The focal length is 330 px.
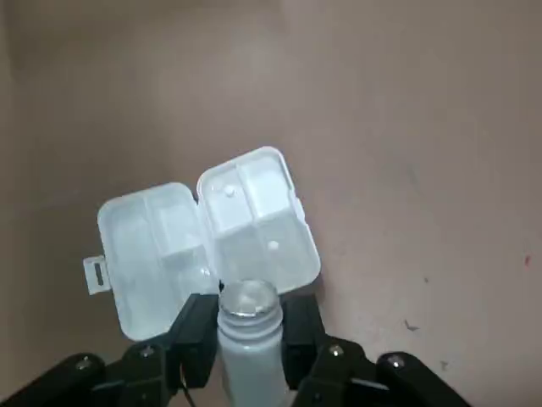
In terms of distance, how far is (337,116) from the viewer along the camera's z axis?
0.922 feet

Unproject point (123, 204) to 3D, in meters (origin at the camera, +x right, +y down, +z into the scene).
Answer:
(-0.119, -0.002, 0.257)

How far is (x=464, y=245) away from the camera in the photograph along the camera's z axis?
0.835 feet

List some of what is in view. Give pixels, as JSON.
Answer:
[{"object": "medicine bottle", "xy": [247, 304]}]

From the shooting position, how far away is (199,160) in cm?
28.3

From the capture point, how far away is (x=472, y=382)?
237 mm

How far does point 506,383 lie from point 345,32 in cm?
30.9

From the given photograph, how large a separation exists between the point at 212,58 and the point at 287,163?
12.3cm

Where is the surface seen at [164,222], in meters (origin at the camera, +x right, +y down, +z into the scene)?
(-0.086, 0.012, 0.259)

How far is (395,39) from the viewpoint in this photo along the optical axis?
290 mm

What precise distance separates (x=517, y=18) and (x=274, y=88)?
8.67 inches

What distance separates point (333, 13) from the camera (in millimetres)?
299

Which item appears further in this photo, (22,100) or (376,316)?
(22,100)

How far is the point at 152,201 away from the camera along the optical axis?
260 millimetres

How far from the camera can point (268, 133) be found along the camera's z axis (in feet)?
0.929

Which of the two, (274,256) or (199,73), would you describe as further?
(199,73)

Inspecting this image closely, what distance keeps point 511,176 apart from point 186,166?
0.879 feet

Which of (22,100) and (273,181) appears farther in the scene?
(22,100)
